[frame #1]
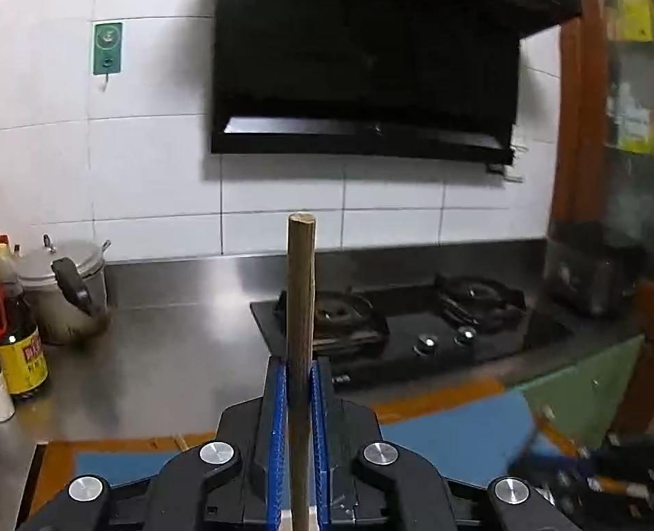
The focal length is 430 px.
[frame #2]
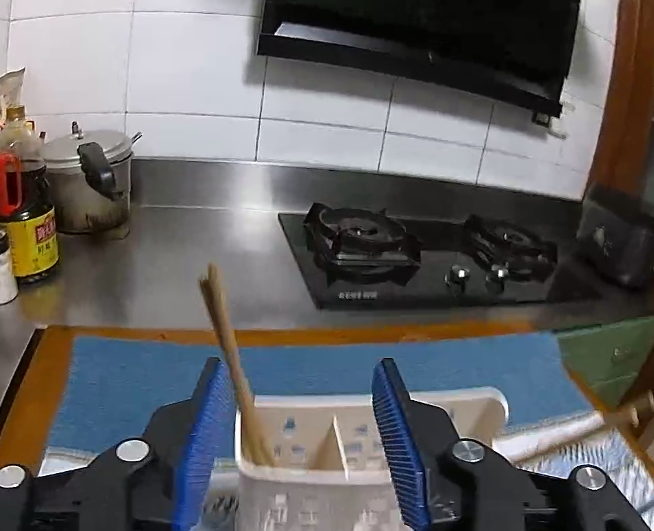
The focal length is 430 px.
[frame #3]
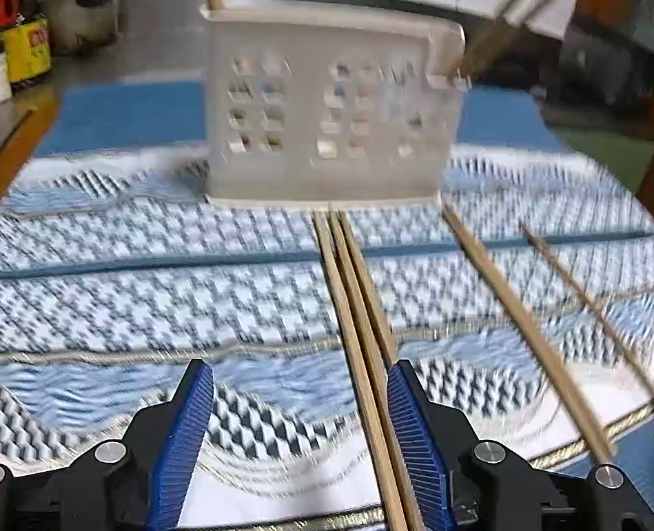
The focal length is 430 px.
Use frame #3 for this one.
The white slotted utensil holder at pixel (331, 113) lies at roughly 27.4 cm from the camera.
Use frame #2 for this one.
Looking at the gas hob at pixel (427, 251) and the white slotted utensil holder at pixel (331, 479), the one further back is the gas hob.
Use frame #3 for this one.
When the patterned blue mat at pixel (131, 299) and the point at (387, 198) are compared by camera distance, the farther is the point at (387, 198).
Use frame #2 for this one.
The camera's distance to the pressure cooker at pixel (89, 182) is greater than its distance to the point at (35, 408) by 32.0 cm.
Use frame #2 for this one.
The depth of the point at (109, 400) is 39.6 cm.
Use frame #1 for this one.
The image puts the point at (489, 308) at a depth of 105.5 cm.
